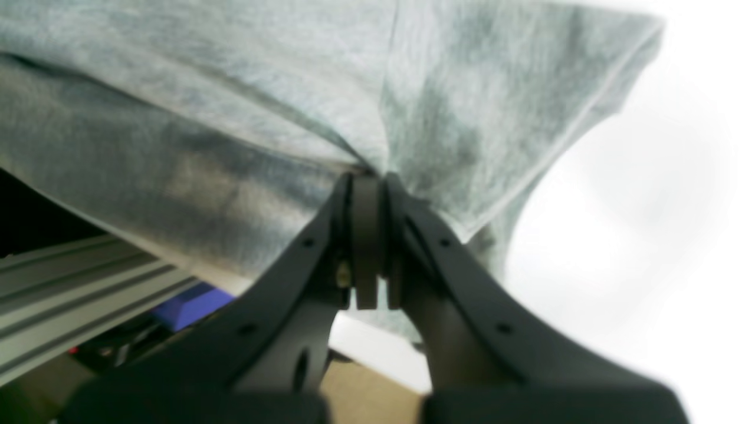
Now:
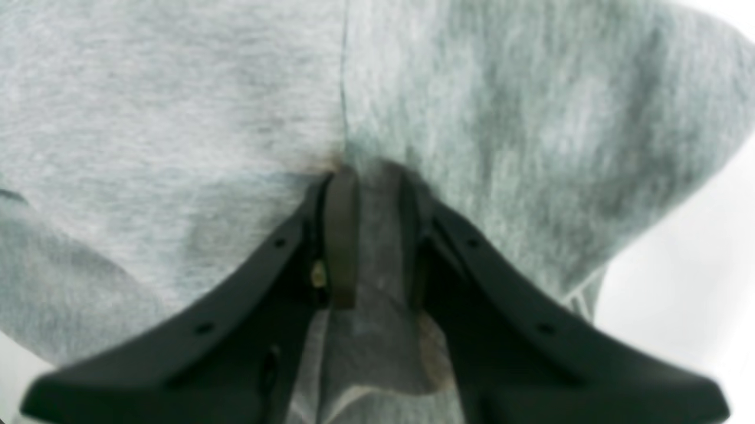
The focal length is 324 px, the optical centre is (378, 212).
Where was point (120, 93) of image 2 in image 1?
out of view
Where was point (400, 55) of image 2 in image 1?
out of view
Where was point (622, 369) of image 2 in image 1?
on the gripper
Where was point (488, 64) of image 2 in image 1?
out of view
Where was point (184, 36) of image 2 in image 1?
out of view
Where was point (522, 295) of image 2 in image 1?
on the gripper
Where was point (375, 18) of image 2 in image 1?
out of view
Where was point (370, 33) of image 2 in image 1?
out of view
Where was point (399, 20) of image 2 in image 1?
out of view
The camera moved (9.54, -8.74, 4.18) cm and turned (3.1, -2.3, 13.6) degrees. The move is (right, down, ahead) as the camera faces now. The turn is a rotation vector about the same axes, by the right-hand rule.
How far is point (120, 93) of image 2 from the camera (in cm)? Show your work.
Same point in image 1: out of view, so can't triangulate
Estimated depth ≈ 10.9 cm
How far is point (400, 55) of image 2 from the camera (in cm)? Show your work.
Same point in image 1: out of view, so can't triangulate
Estimated depth ≈ 10.7 cm
